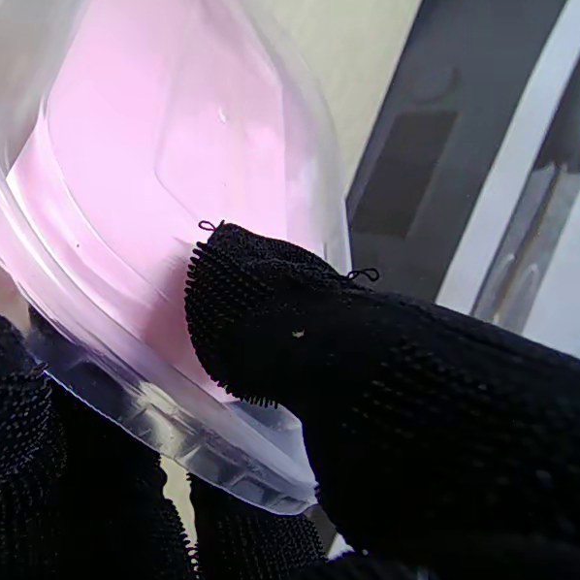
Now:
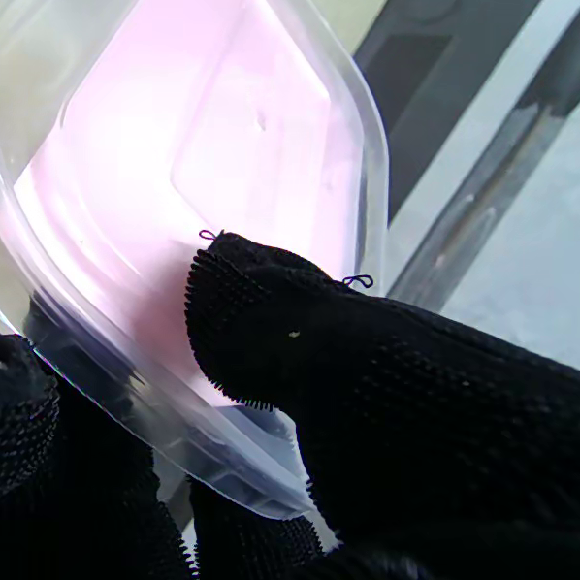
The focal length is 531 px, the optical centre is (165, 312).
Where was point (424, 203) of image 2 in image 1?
[468, 265]
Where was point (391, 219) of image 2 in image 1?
[439, 285]
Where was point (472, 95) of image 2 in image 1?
[490, 162]
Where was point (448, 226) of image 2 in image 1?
[496, 286]
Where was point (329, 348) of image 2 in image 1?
on the gripper
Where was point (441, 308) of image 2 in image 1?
hidden
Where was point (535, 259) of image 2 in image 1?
out of view
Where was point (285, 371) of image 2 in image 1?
on the gripper
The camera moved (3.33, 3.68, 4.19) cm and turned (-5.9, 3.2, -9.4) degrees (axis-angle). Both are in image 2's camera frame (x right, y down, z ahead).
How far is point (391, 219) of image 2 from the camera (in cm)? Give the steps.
Match in image 1: (439, 285)
Lens distortion: small
Without the rotation = (439, 285) rotated by (5.9, -3.2, 9.4) degrees = (409, 273)
Disparity in y = 273 - 219 = 54 px
Pixels from centre = 273 - 312 = -39 px
Depth = (focal length * move down - pixels from centre * move ahead) / disparity = (531 * 3.68 - (-39) * 4.19) / 54 = (1954.08 - (-163.41)) / 54 = 2117.49 / 54 = 39.2 cm
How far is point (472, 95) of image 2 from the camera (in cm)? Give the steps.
Match in image 1: (490, 162)
Lens distortion: small
Without the rotation = (490, 162) rotated by (5.9, -3.2, 9.4) degrees = (484, 161)
Disparity in y = 161 - 95 = 66 px
Pixels from centre = 161 - 312 = -151 px
Depth = (focal length * move down - pixels from centre * move ahead) / disparity = (531 * 3.68 - (-151) * 4.19) / 66 = (1954.08 - (-632.69)) / 66 = 2586.77 / 66 = 39.2 cm
